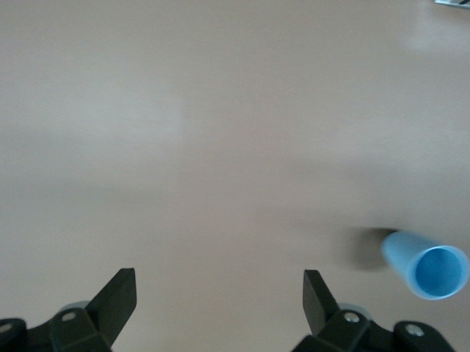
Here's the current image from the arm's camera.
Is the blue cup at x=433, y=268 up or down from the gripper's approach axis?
Down.
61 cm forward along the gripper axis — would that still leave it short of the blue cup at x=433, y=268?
No.
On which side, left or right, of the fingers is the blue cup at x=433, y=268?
Right.
